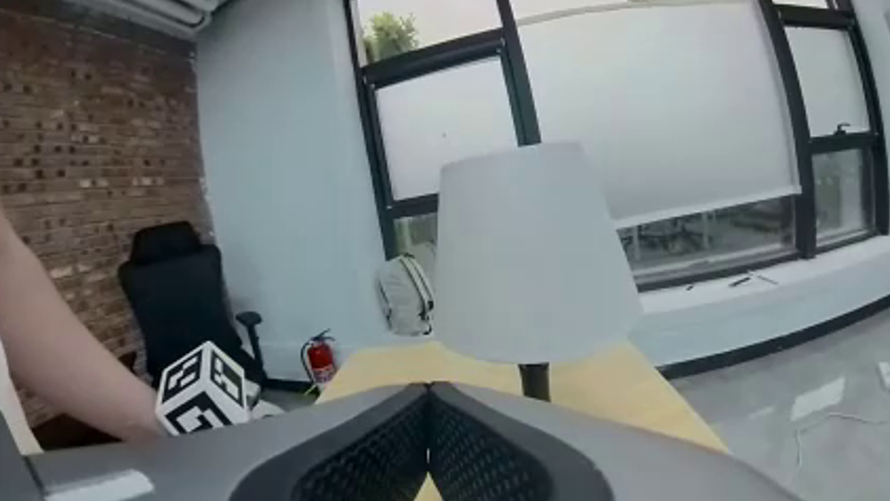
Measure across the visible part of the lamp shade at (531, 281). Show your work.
True span ≈ 16.9 cm
Opposite edges: (513, 150), (543, 361)
Span in pixels = √((543 - 513)² + (361 - 150)²) = 213 px
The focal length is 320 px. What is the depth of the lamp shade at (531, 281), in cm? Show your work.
Depth = focal length × true span / span in pixels = 320 × 16.9 / 213 = 25.4 cm
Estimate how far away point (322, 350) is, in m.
1.614
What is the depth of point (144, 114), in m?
1.463
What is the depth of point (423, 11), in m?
1.729
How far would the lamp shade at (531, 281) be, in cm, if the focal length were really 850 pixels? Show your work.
Depth = focal length × true span / span in pixels = 850 × 16.9 / 213 = 67.4 cm
